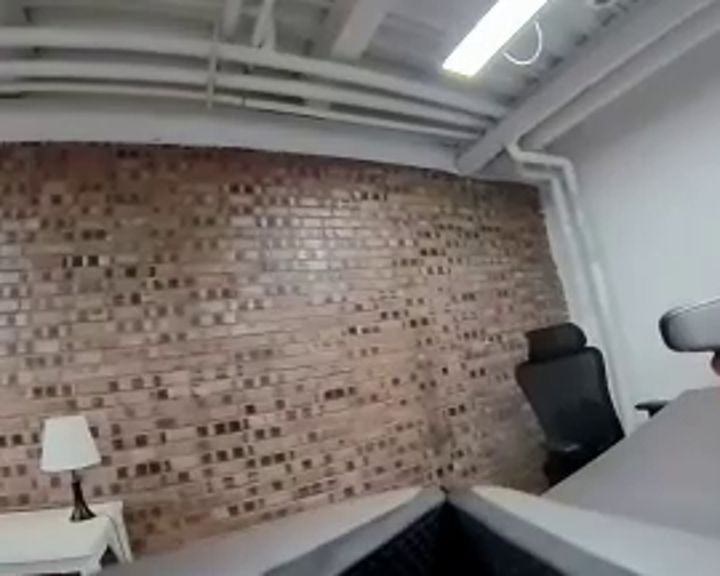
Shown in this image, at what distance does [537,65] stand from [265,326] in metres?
2.305

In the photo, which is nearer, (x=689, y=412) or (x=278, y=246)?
(x=689, y=412)

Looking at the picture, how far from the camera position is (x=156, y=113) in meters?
1.814

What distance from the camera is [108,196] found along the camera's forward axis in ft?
5.444

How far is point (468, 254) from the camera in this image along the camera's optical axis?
2443 millimetres

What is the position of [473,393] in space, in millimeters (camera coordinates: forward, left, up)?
(2201, -644, -613)

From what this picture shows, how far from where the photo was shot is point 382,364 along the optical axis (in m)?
2.015

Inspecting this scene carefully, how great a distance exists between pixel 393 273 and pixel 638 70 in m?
1.725

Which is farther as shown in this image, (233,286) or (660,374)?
(660,374)

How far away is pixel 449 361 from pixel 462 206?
1.026 metres

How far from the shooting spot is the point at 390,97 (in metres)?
2.023

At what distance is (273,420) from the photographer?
5.683ft

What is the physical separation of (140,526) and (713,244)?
3107 millimetres

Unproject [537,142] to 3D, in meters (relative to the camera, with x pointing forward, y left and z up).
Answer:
(2.257, -1.087, 0.917)

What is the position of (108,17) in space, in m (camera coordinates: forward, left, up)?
(1.570, 1.233, 1.264)

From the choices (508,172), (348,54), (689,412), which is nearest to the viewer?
(689,412)

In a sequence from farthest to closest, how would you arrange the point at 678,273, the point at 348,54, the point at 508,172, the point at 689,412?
the point at 508,172
the point at 678,273
the point at 348,54
the point at 689,412

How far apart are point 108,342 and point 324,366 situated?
3.097 feet

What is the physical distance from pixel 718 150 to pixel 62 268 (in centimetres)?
328.6

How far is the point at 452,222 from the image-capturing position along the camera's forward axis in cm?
244.9

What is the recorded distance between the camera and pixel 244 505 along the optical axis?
1580 millimetres

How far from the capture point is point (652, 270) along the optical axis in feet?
6.803
